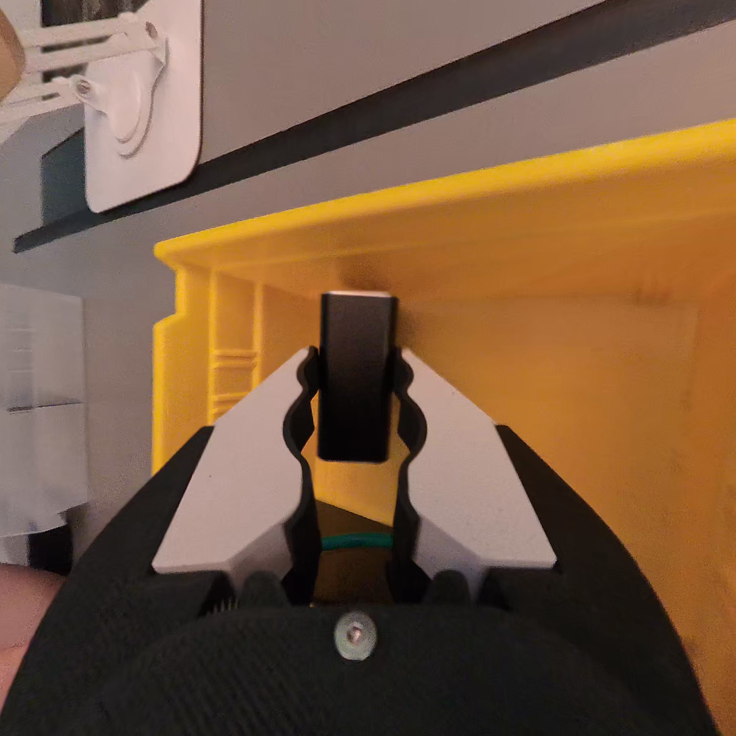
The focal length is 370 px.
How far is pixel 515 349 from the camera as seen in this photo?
0.578 feet

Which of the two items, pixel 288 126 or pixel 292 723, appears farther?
pixel 288 126

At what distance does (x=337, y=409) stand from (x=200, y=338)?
8.8 centimetres

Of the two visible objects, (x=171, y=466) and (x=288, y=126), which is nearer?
(x=171, y=466)

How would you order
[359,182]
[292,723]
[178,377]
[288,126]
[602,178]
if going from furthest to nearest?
[288,126] → [359,182] → [178,377] → [602,178] → [292,723]

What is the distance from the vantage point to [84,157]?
43.6 cm

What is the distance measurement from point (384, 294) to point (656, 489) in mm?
134

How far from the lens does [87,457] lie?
46.3 cm

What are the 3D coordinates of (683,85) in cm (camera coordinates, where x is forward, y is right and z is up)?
(14.5, 11.9, 10.7)

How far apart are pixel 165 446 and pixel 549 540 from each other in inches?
6.42

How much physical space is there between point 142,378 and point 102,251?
0.17 m

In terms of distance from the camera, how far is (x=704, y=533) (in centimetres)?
11.2

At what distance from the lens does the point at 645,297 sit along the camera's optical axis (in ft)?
0.48

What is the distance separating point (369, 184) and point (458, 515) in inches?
8.08

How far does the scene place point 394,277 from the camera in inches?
6.27

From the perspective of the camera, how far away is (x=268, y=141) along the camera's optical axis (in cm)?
26.8

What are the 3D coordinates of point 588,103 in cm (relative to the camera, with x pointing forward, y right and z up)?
(16.2, 9.3, 11.2)

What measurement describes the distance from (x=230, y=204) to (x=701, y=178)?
29.6 cm

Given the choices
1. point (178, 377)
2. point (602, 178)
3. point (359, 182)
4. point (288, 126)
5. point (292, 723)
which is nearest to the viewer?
point (292, 723)

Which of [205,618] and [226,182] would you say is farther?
[226,182]

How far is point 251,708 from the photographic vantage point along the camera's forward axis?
4.2 cm

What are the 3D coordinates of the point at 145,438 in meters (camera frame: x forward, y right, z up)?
(0.378, -0.236, -0.075)

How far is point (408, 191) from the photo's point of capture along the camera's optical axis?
0.09 meters
